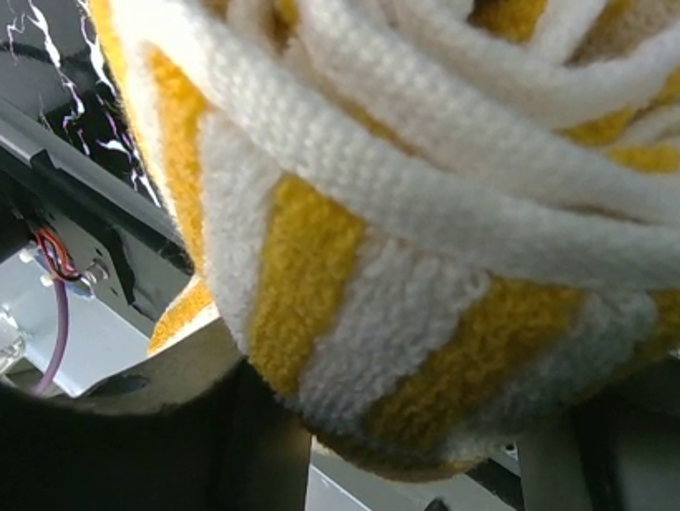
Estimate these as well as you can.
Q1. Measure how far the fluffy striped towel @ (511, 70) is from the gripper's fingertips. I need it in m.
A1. 0.093 metres

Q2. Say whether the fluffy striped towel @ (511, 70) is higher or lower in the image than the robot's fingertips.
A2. higher

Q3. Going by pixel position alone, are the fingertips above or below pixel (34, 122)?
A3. below

